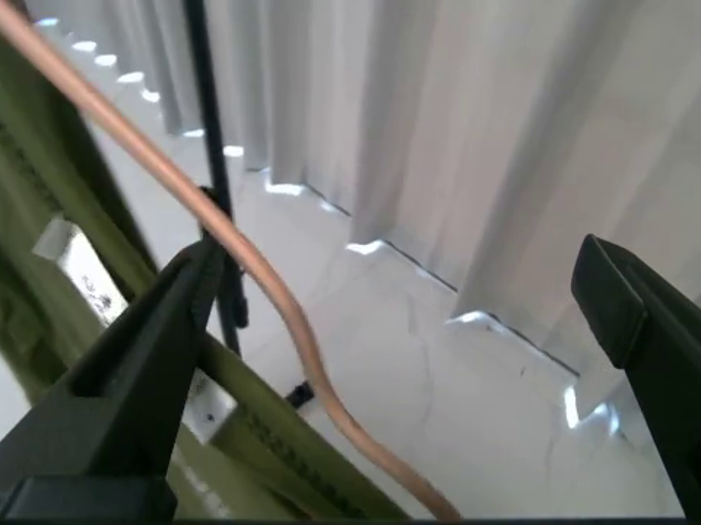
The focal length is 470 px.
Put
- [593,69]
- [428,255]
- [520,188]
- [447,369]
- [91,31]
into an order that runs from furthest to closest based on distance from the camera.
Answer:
[91,31], [428,255], [447,369], [520,188], [593,69]

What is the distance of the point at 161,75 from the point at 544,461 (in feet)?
5.901

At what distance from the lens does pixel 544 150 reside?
97.9 centimetres

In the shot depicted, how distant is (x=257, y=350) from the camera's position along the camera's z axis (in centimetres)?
130.8

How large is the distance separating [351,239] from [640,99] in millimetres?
918

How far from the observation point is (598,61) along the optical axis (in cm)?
84.8

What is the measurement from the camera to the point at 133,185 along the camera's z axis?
169.4 centimetres

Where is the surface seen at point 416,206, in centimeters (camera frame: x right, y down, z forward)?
(20.3, -17.2, 143.2)

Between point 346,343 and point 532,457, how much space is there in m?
0.562

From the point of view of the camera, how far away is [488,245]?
1.168m

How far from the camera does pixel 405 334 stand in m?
1.371

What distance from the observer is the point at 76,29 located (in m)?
2.174

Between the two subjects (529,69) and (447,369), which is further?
(447,369)

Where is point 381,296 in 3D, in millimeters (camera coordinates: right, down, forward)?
(97, 105, 1455)

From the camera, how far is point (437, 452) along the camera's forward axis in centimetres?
115.1

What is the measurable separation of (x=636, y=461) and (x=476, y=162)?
857mm

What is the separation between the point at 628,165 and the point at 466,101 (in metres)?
0.393

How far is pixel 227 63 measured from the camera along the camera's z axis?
1.570 m

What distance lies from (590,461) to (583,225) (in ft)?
1.969

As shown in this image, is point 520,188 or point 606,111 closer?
point 606,111

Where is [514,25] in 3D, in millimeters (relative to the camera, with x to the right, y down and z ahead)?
(330, -477, 930)

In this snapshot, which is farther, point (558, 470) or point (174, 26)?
point (174, 26)

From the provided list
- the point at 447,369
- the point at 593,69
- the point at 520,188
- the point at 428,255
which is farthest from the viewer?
the point at 428,255
